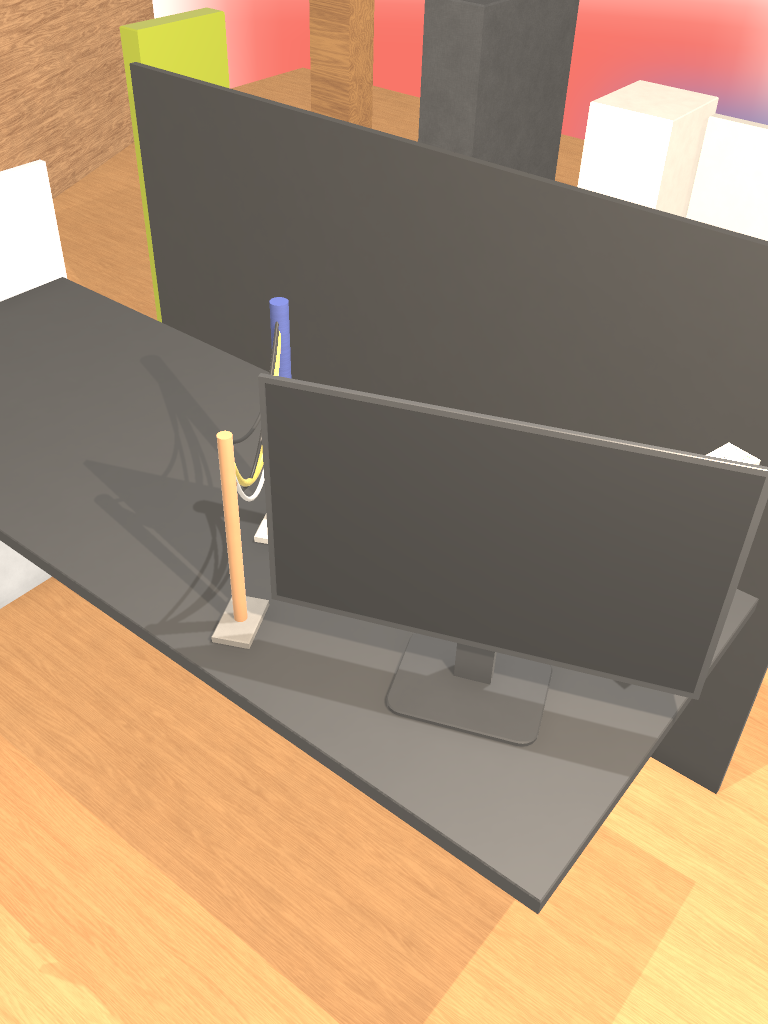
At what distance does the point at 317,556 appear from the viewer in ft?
4.482

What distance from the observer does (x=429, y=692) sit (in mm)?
1418

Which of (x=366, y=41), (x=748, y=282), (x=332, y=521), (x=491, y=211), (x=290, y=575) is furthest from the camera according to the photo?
(x=366, y=41)

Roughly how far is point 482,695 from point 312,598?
0.926ft

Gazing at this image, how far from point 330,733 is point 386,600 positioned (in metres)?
0.200

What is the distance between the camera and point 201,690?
2534 millimetres

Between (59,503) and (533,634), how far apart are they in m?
0.903

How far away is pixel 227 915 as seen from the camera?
2.059 metres

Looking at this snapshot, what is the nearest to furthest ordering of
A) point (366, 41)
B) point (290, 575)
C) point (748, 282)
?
1. point (290, 575)
2. point (748, 282)
3. point (366, 41)

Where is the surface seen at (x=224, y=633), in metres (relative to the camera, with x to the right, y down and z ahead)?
(-0.242, 0.184, 1.492)

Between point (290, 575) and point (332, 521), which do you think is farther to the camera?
point (290, 575)

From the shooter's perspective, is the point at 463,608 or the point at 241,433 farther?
the point at 241,433

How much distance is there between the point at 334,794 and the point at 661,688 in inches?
46.04

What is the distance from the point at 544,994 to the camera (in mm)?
1949

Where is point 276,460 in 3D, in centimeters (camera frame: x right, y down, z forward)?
(-14.0, -6.7, 128.3)

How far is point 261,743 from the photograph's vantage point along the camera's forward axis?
240.8cm

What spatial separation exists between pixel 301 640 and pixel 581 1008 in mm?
1024

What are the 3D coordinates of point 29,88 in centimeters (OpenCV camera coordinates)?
(-169.7, -202.7, 470.5)

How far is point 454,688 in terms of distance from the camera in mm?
1426

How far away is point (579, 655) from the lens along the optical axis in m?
1.332

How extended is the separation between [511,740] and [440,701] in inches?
4.57

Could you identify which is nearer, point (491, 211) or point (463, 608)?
point (463, 608)

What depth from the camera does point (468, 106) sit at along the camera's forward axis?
2395mm
